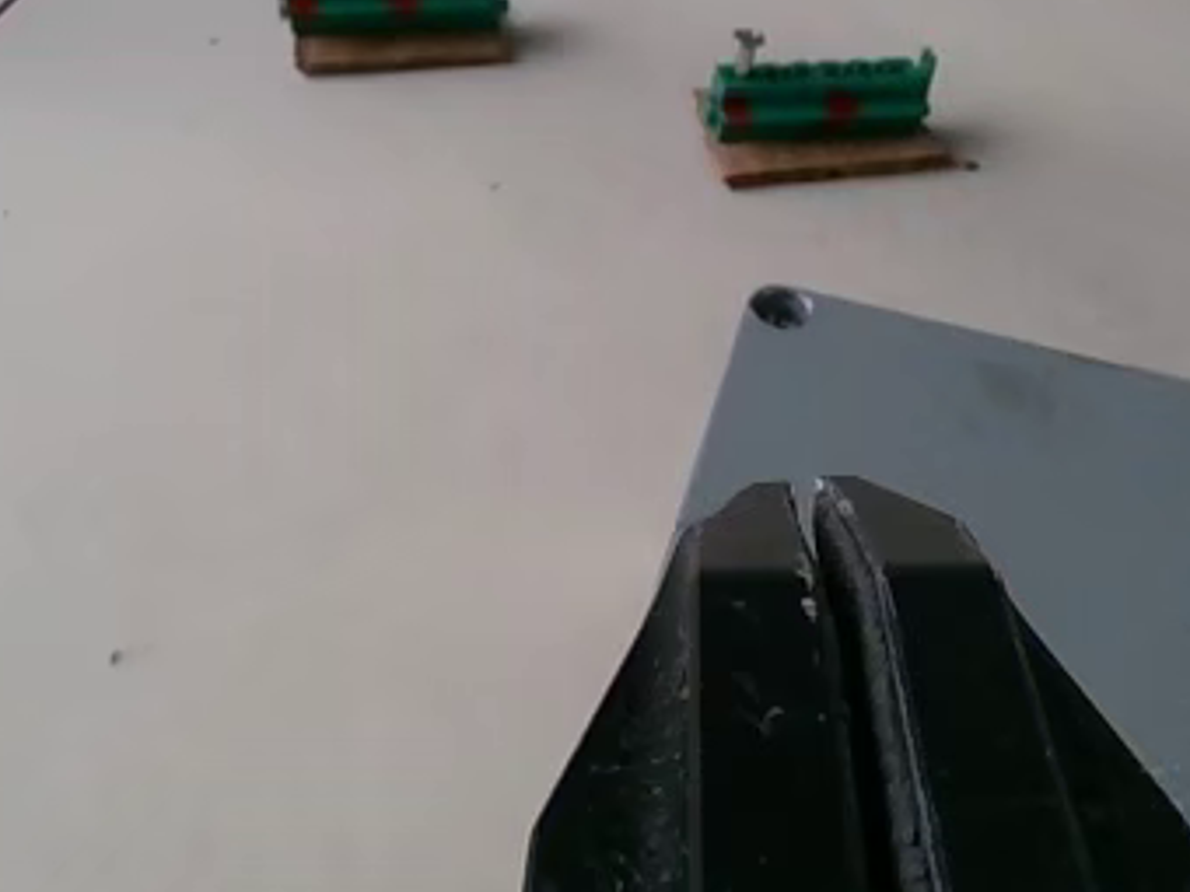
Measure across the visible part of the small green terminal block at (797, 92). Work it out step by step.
Real size ≈ 4.6 cm
Opposite edges: (710, 83), (926, 107)
Size in the image = sqrt((926 - 710)^2 + (107 - 83)^2) = 217 px
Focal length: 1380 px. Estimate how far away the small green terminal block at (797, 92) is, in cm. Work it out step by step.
Depth = focal length * real size / size in the image = 1380 * 4.6 / 217 = 29.3 cm
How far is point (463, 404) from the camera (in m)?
0.232
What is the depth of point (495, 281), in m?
0.253
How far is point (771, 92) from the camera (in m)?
0.274
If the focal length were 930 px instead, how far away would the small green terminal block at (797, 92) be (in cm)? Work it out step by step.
Depth = focal length * real size / size in the image = 930 * 4.6 / 217 = 19.7 cm
